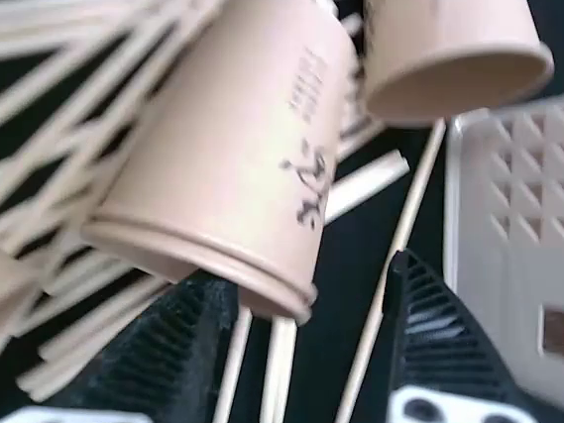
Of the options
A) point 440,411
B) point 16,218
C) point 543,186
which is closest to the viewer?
point 440,411

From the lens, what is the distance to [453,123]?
0.799ft

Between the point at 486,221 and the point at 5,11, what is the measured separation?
0.227m

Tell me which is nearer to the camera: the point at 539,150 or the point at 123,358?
the point at 123,358

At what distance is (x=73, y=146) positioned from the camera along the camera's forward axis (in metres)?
0.165

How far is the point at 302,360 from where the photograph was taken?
21.0cm

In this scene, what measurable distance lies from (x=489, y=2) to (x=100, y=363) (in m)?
0.172

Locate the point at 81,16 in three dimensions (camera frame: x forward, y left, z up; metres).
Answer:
(0.165, 0.073, 0.071)

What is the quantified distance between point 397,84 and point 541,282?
4.45 inches

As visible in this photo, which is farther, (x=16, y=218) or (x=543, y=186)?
(x=543, y=186)

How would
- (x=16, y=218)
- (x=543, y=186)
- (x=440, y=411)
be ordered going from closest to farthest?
(x=440, y=411)
(x=16, y=218)
(x=543, y=186)

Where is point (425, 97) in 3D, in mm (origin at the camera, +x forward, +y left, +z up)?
(221, -71, 56)

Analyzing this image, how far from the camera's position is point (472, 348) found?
0.307ft

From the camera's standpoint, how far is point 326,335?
0.215 m

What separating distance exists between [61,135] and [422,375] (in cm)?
14.4

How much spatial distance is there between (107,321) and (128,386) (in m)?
0.092

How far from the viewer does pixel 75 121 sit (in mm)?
166

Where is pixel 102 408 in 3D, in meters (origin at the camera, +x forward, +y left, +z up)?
(0.084, 0.033, -0.037)

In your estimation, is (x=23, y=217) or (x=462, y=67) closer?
(x=23, y=217)

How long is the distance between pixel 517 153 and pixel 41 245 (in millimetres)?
212

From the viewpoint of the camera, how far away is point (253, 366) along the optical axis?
0.199 metres

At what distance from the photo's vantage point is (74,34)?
6.49 inches

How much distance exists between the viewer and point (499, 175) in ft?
0.741
